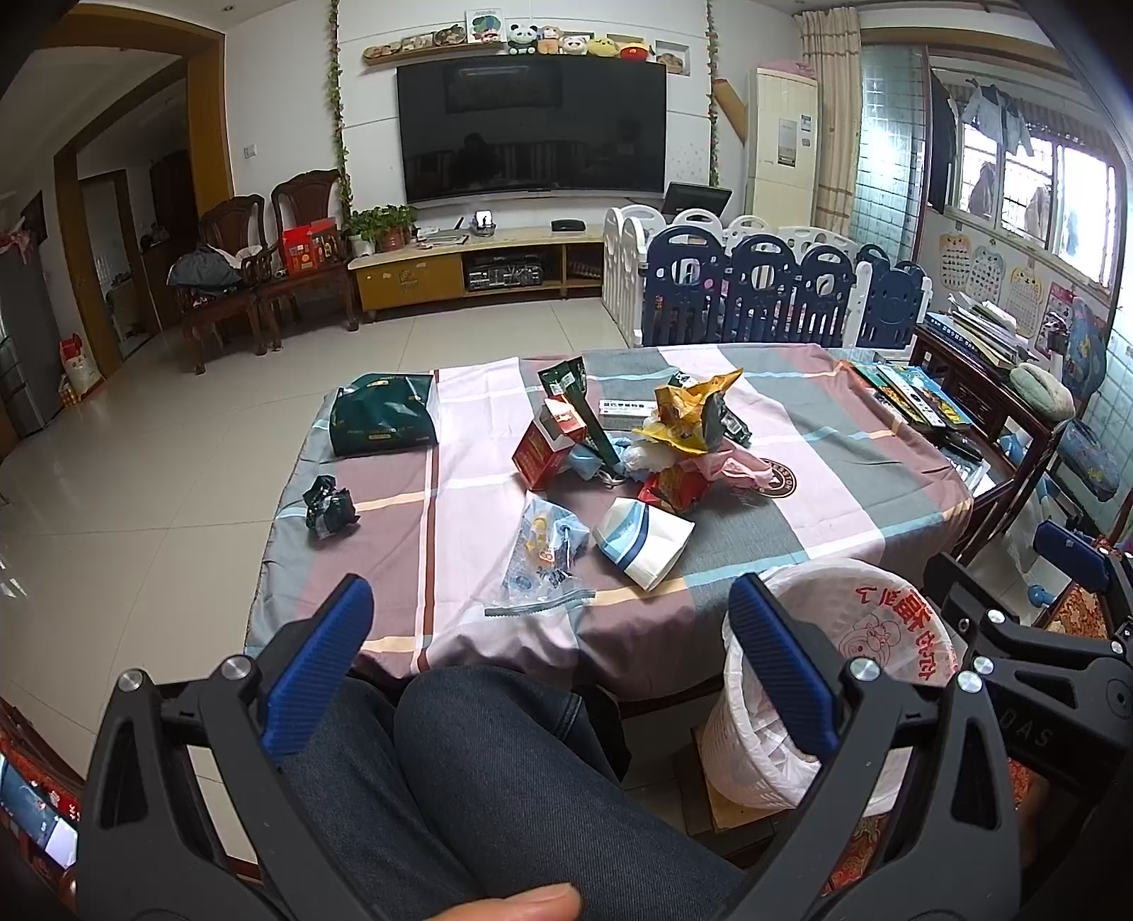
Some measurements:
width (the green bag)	0.107 metres
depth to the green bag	0.563 metres
